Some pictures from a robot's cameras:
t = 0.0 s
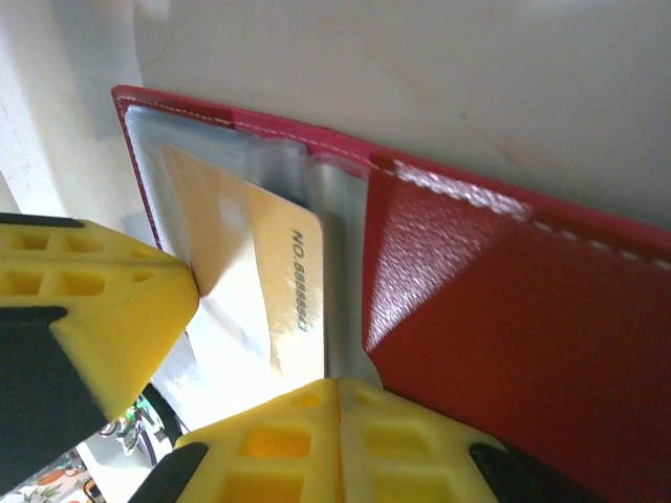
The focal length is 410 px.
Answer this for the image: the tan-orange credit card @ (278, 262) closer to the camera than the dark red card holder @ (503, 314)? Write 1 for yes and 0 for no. 0
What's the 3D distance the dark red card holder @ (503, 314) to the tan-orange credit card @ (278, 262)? 4.5cm
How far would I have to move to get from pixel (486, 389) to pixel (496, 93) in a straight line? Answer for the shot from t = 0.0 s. 4.4cm
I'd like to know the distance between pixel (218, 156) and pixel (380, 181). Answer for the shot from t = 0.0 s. 3.8cm
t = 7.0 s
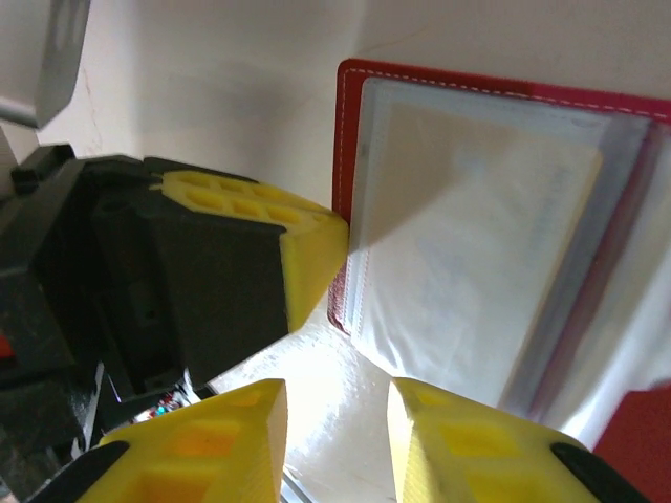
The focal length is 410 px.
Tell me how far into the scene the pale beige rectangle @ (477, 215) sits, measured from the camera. 10.6cm
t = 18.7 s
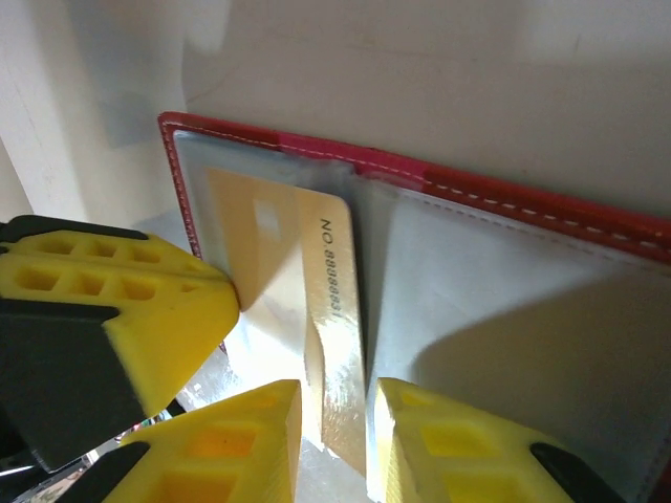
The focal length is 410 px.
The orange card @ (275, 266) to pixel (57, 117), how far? 23.9cm
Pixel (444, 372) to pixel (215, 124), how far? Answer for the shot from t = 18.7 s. 9.1cm
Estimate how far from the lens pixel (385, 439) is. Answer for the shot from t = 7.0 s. 18.3cm
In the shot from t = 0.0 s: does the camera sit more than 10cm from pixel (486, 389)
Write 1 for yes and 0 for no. 0
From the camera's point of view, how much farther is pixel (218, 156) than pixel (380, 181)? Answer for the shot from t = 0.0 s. 2.1cm
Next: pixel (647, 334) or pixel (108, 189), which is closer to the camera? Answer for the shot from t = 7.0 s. pixel (647, 334)
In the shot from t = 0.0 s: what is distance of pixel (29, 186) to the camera 38.6cm
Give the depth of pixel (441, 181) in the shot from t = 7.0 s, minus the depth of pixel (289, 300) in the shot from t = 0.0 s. 2.3cm
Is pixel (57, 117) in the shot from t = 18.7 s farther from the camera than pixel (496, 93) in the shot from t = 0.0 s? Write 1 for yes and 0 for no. 1
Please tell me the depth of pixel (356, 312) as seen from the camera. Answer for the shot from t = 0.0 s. 8.1cm
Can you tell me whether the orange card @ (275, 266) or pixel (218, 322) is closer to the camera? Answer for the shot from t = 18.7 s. the orange card @ (275, 266)
